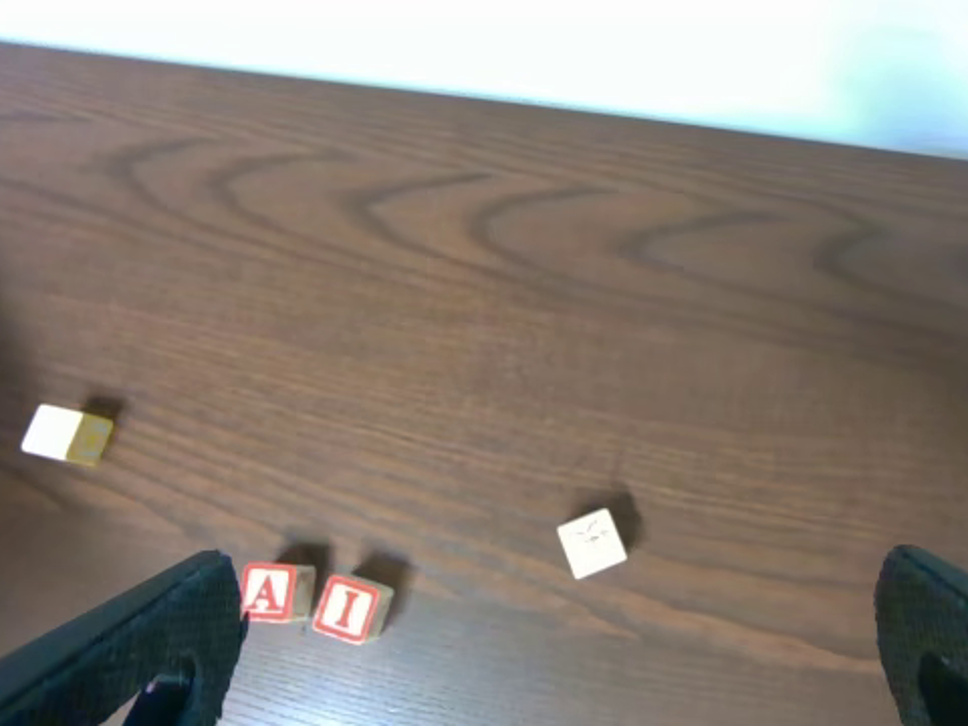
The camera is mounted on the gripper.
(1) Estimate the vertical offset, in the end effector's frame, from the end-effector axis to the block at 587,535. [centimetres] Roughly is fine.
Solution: down: 17 centimetres
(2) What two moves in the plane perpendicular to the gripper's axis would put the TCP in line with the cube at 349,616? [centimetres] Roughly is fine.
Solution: left: 11 centimetres; down: 21 centimetres
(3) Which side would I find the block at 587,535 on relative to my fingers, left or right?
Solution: right
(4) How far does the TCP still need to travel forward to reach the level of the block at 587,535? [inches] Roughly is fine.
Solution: ~9 inches
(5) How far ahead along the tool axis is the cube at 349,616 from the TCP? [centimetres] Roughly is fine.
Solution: ~20 centimetres
